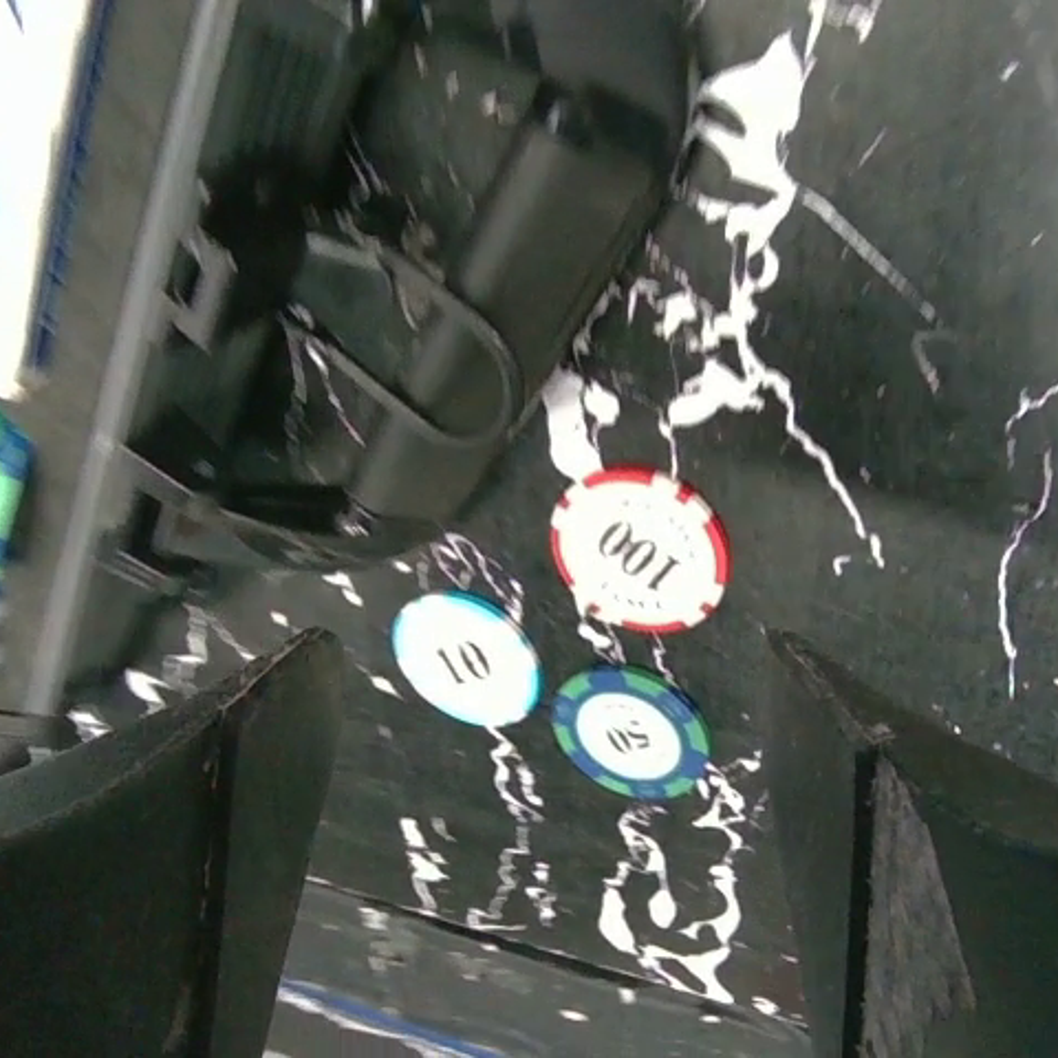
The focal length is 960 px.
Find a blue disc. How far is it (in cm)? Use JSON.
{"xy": [629, 726], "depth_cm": 23.2}
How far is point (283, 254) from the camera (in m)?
0.159
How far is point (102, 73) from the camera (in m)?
0.136
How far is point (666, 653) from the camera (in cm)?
22.1
